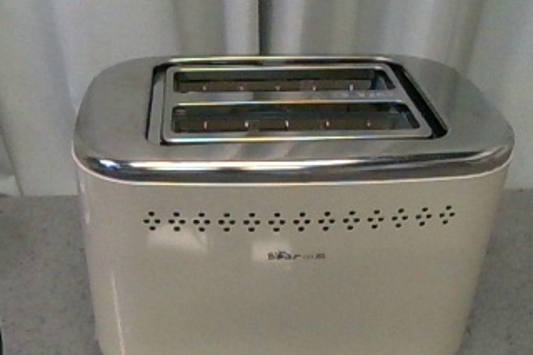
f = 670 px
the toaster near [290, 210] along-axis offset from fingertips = 0.217 m.
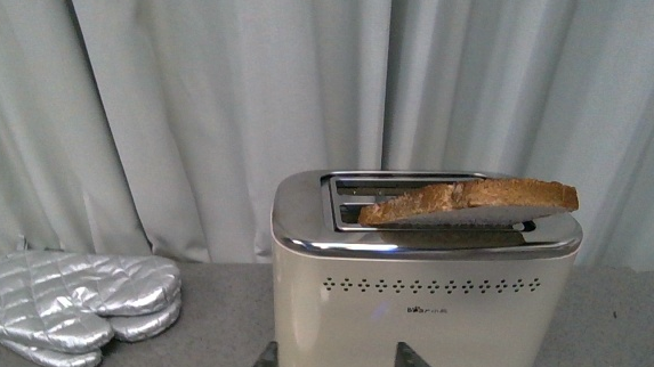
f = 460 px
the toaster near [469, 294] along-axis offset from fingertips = 0.214 m.
